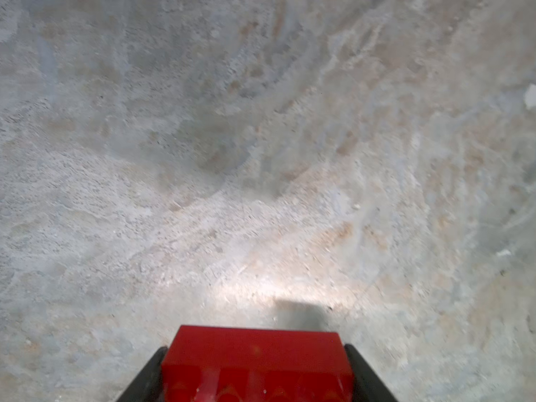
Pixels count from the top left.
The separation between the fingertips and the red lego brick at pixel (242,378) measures 2 centimeters.
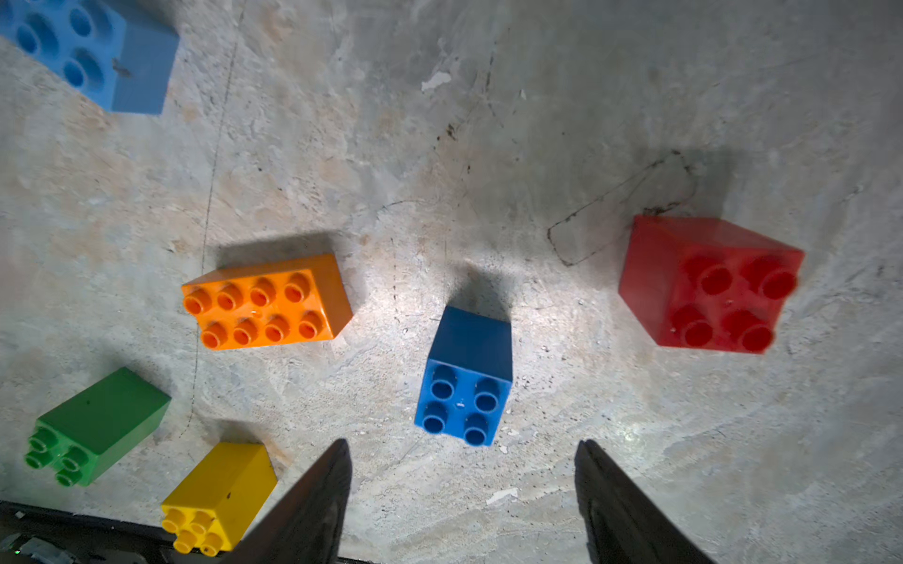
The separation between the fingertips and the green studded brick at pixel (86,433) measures 20 centimeters.
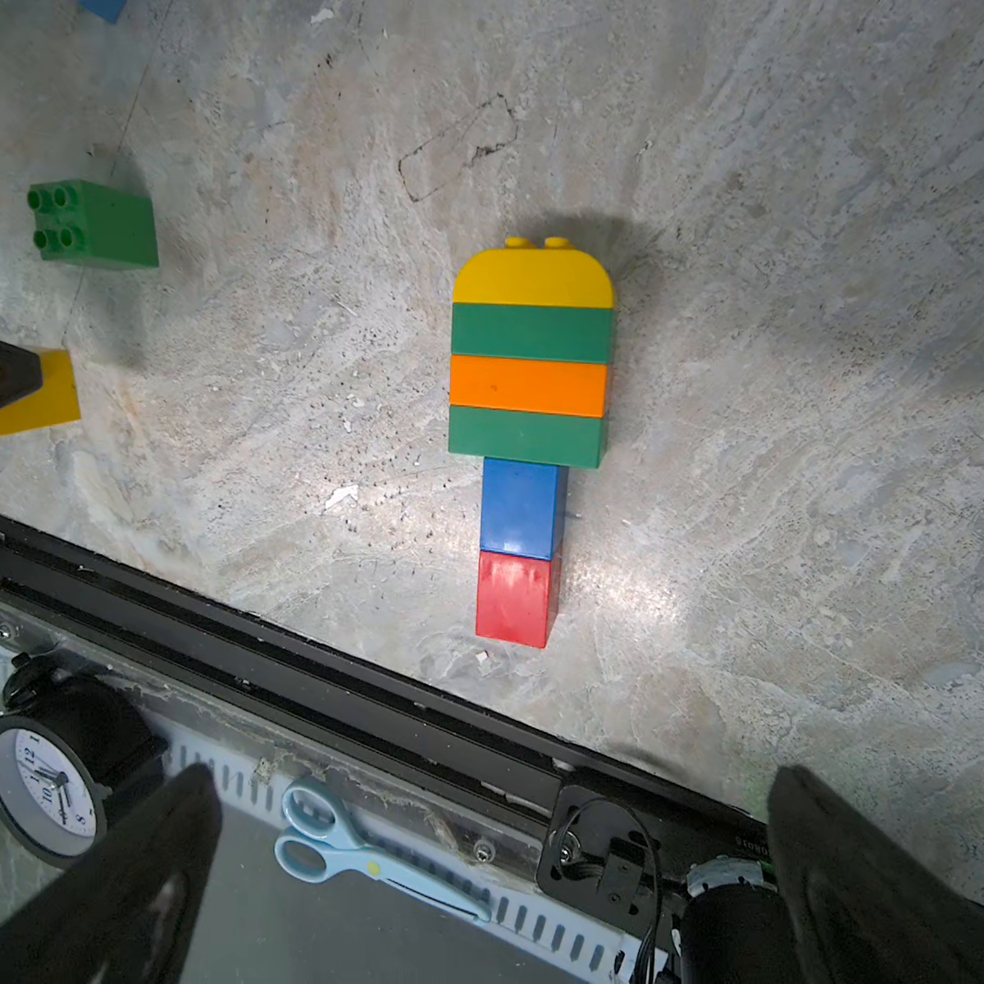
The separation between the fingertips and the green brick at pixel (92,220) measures 30 centimeters.
